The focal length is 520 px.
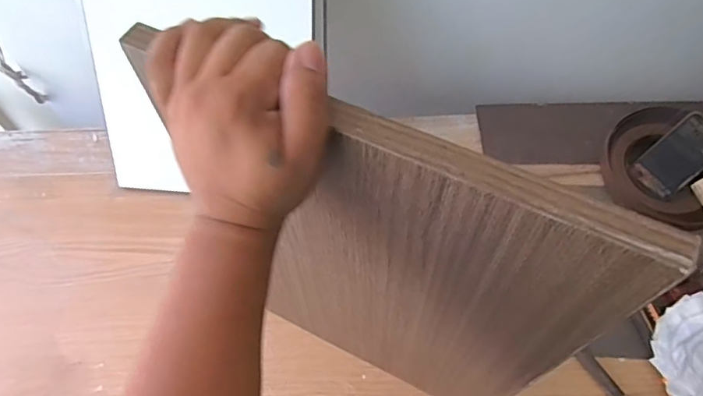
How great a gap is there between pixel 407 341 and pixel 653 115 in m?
0.62

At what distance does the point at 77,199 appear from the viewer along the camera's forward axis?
0.90 meters

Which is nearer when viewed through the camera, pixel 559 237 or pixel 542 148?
pixel 559 237

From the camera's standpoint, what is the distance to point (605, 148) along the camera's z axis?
2.882 ft

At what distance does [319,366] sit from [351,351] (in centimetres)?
5.6

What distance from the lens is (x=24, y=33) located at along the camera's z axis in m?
1.13

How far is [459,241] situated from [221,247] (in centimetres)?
14.5

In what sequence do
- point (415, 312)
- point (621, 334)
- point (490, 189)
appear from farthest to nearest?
point (621, 334) → point (415, 312) → point (490, 189)

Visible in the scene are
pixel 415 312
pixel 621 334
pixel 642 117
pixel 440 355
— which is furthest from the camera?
pixel 642 117

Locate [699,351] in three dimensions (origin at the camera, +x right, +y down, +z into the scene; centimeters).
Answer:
(48.6, 21.4, 72.8)

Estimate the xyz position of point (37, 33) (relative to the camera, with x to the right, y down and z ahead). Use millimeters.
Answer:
(-694, -362, 1148)

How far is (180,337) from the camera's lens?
269mm

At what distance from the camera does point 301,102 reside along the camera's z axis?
0.896 ft

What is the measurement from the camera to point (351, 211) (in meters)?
0.37

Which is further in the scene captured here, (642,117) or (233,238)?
(642,117)

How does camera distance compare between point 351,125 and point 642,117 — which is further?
point 642,117

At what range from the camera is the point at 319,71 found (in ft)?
0.92

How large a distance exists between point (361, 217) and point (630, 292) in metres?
0.17

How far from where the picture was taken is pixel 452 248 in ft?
1.11

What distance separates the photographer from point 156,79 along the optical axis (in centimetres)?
29.9

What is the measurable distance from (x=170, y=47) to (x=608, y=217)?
0.26m

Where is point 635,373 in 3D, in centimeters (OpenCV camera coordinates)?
(40.4, 24.8, 74.0)

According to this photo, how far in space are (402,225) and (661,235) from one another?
0.489 feet
